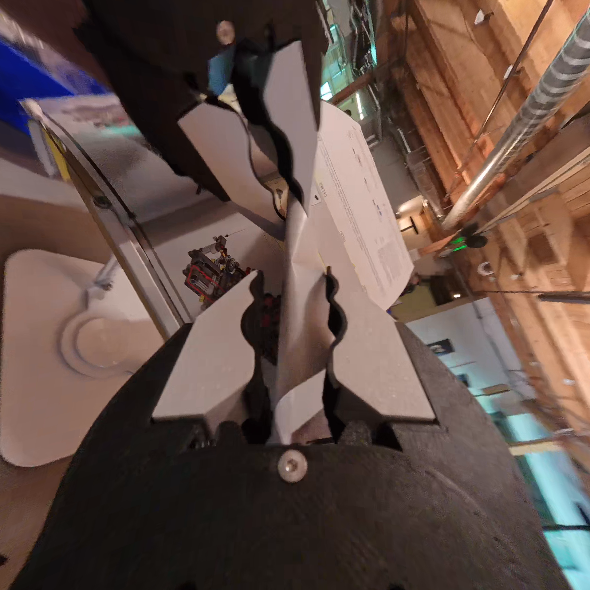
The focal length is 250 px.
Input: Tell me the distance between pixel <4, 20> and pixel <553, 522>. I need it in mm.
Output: 8561 millimeters
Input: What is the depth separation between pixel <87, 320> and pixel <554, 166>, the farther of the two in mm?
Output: 2017 millimeters
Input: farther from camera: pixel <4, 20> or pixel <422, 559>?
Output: pixel <4, 20>
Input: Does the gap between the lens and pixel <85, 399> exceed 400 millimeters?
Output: no
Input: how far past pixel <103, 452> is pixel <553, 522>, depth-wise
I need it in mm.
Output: 4835 millimeters
